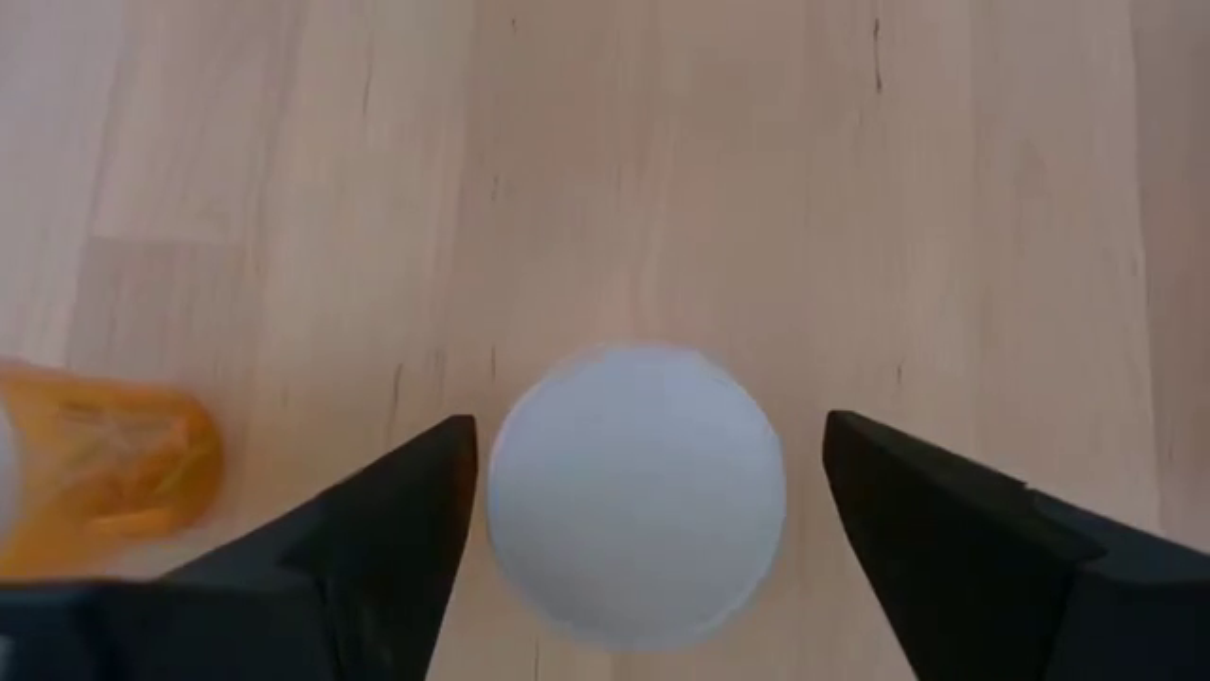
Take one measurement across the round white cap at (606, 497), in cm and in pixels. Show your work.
Actual size: about 4.3 cm
Opposite edges: (486, 497), (785, 497)
Size in pixels = 785 - 486 = 299 px
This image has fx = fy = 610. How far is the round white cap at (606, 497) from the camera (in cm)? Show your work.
Depth = focal length * actual size / size in pixels = 610 * 4.3 / 299 = 8.8 cm
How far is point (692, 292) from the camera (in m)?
0.159
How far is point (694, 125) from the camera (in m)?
0.165
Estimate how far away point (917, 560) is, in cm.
8.1
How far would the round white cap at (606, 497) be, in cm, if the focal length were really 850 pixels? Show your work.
Depth = focal length * actual size / size in pixels = 850 * 4.3 / 299 = 12.2 cm
